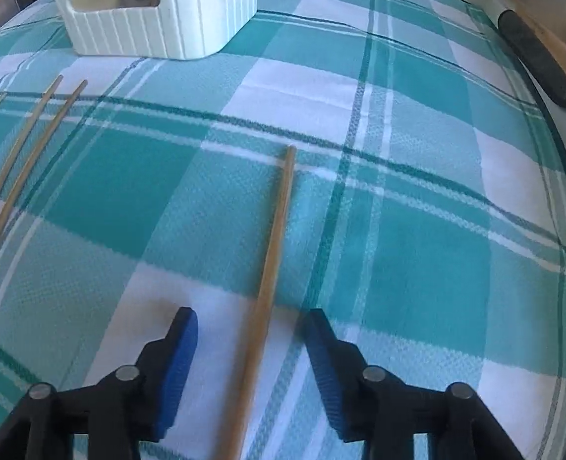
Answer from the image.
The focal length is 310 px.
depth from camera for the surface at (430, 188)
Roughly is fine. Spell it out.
one hundred sixty-four millimetres
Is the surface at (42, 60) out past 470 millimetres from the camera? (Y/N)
N
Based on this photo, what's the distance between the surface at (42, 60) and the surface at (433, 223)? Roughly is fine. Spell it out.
three hundred seventy-three millimetres
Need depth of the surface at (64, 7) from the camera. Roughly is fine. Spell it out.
one hundred fifty-three millimetres
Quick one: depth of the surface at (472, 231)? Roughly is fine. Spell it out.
one hundred fifty-four millimetres
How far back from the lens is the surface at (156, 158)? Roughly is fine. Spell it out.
one hundred fifty-five millimetres
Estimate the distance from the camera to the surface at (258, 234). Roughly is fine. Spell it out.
one hundred forty-one millimetres
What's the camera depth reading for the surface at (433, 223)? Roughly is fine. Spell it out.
one hundred fifty-four millimetres
